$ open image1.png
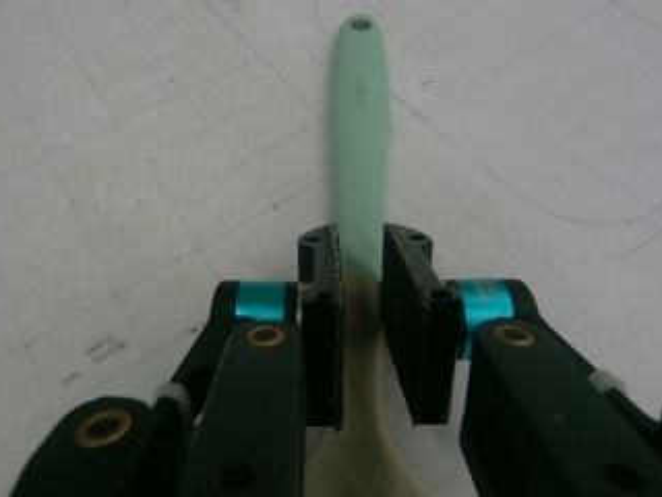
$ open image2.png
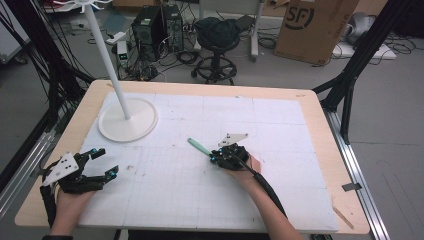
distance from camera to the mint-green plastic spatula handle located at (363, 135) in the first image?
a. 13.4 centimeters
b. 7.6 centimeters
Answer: a
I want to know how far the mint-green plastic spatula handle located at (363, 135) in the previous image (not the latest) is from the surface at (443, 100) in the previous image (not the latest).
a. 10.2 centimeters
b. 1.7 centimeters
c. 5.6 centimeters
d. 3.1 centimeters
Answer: d
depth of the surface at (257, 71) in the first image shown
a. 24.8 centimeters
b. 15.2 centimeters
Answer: b
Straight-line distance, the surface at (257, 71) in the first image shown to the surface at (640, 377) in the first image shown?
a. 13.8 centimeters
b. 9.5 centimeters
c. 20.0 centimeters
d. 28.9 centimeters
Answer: a
